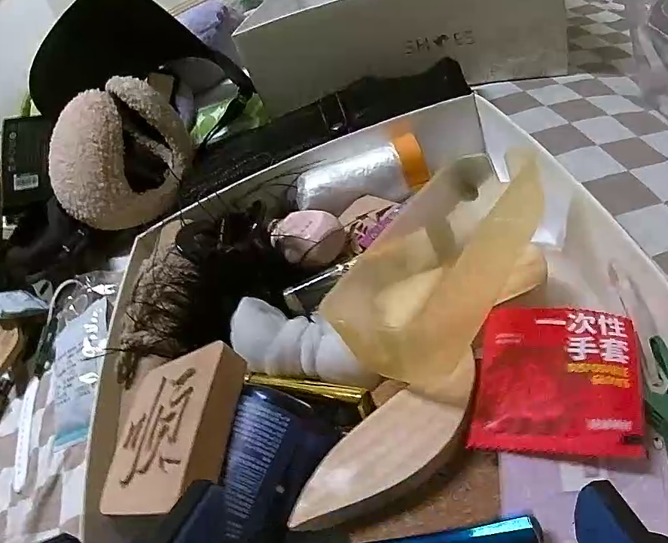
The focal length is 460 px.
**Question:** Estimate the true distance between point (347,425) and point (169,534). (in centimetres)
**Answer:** 10.9 centimetres

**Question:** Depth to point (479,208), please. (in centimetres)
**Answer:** 22.3 centimetres

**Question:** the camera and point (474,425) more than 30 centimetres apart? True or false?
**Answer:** False

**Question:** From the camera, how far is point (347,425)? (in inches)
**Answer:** 7.1 inches

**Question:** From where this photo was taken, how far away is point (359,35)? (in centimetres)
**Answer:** 39.0 centimetres

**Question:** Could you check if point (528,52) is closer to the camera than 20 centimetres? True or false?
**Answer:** False

